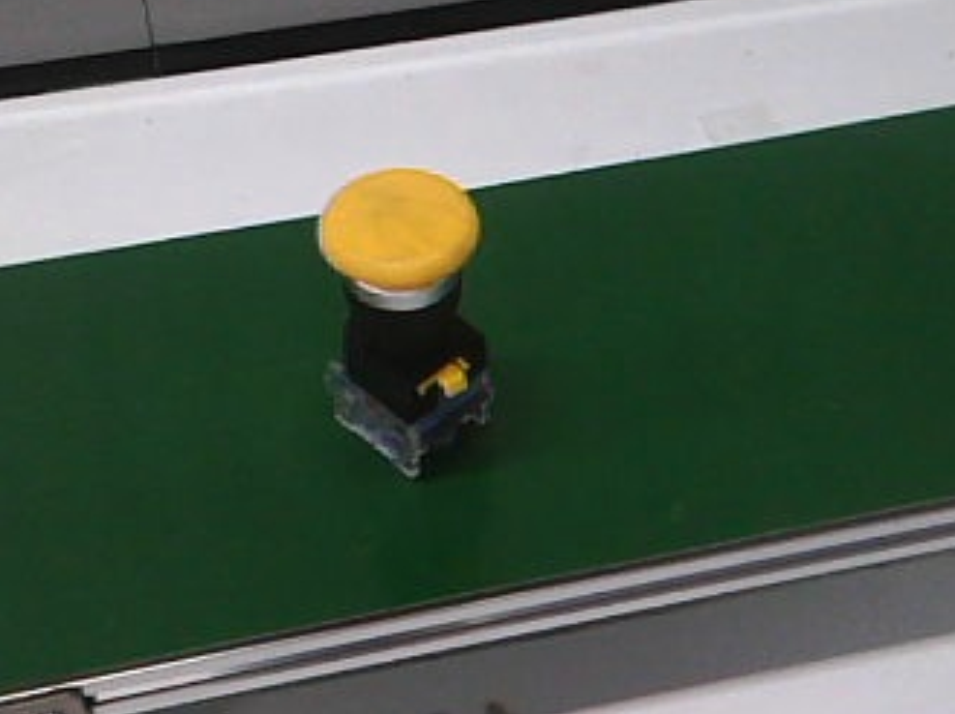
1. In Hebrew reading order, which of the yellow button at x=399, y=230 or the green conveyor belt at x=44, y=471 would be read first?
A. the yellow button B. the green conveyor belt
A.
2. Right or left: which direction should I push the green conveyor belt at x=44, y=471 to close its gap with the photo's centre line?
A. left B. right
B.
